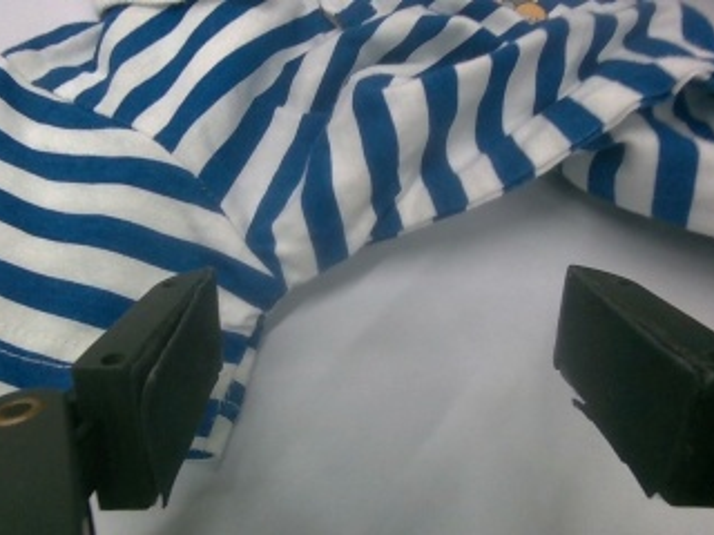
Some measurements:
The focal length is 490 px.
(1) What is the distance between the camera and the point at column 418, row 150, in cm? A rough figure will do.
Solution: approximately 14 centimeters
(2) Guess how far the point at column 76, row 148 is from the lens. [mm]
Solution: approximately 142 millimeters
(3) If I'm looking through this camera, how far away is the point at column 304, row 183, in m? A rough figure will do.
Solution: approximately 0.14 meters
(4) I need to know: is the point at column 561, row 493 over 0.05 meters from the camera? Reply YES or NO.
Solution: YES
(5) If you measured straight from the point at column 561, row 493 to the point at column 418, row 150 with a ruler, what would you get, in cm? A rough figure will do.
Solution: approximately 9 centimeters
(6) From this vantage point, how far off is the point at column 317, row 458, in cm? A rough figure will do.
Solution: approximately 11 centimeters
